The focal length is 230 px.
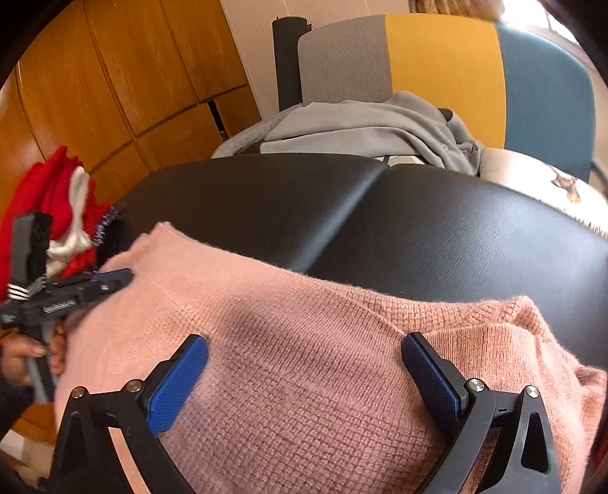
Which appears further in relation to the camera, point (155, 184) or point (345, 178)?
point (155, 184)

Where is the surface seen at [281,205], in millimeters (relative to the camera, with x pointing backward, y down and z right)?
(-244, -67, -24)

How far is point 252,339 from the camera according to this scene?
11.8 cm

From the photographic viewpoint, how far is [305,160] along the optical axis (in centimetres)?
31.7

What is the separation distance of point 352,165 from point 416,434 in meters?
0.29

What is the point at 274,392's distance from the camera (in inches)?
3.78

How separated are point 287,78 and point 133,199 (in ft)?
2.65

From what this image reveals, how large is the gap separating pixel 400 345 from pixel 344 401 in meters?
0.04

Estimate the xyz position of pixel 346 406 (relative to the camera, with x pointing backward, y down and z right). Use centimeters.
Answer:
(-8.9, 6.0, 1.8)

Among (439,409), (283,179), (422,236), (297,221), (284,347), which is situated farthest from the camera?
(283,179)

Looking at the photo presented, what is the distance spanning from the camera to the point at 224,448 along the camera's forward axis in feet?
0.24

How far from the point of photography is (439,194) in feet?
0.68

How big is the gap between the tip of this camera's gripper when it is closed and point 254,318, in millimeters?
30

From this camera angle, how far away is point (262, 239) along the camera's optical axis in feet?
0.70

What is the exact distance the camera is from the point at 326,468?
67 mm

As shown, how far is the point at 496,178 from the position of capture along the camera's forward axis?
368mm

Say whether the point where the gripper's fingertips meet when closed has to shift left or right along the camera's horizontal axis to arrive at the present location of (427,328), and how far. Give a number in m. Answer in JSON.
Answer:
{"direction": "right", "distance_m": 0.067}

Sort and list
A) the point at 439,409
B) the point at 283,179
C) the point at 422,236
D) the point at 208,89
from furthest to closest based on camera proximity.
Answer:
the point at 208,89
the point at 283,179
the point at 422,236
the point at 439,409

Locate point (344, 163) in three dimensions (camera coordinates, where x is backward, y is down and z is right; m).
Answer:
(-0.285, -0.137, 0.053)

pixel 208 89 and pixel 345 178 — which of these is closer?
pixel 345 178

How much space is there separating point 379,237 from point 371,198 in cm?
5.9

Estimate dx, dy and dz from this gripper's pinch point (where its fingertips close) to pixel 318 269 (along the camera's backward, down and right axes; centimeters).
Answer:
(-4.7, -3.5, 0.9)

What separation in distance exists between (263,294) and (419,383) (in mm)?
99

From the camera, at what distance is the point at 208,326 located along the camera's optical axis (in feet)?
0.41

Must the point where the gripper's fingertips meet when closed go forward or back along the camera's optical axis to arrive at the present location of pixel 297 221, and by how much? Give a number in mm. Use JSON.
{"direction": "forward", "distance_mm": 91}

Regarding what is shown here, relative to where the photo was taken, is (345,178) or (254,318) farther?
(345,178)

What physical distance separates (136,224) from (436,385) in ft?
1.47
